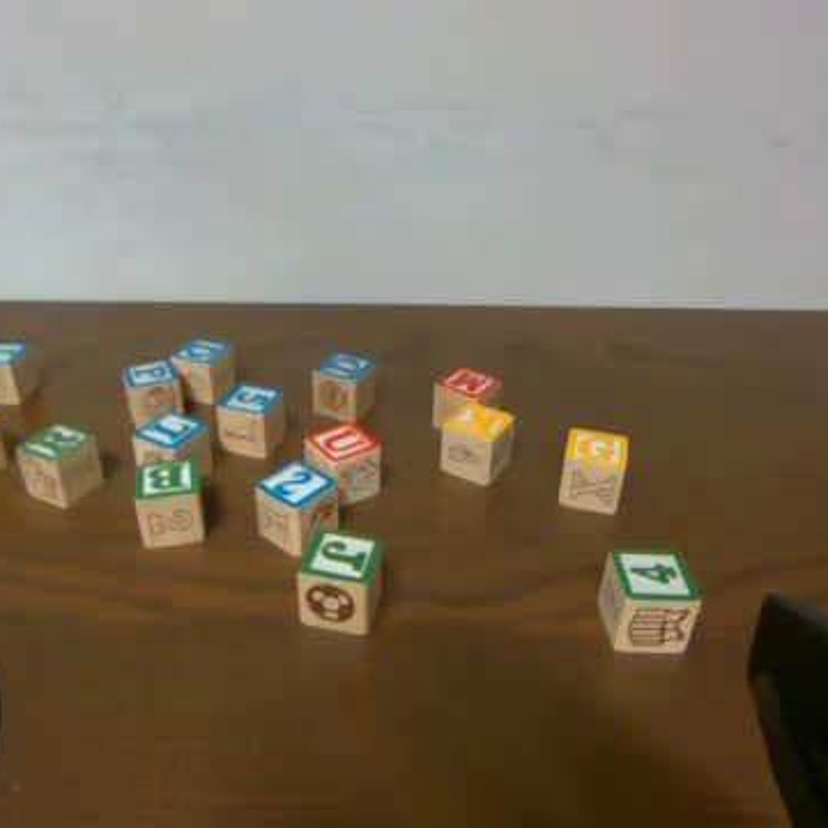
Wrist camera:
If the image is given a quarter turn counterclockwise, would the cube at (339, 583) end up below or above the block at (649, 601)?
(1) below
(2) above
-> 1
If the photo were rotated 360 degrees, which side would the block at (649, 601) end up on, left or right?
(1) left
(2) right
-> 2
